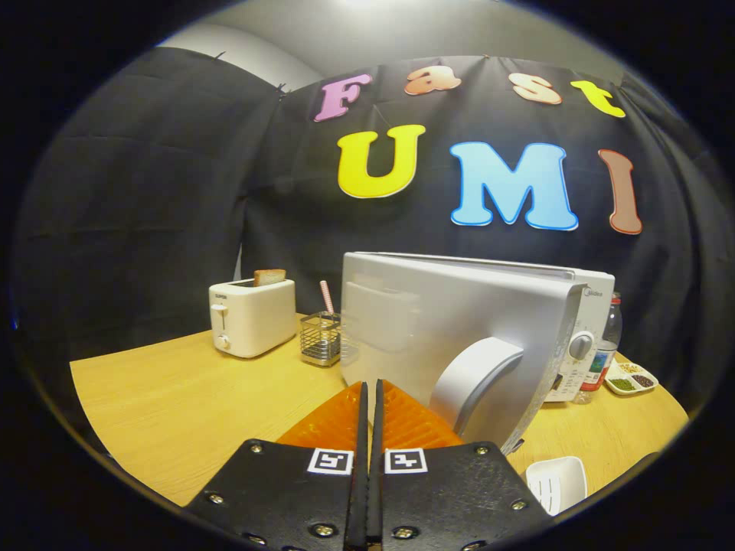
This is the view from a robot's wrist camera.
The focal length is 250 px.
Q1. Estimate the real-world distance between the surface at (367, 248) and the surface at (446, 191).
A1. 29.7 centimeters

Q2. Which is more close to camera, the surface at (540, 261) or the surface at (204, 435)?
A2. The surface at (204, 435)

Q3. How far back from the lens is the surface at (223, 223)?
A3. 87.9 centimeters

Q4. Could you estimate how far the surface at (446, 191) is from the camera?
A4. 62.2 centimeters

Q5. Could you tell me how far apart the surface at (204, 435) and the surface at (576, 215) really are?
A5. 87.9 centimeters

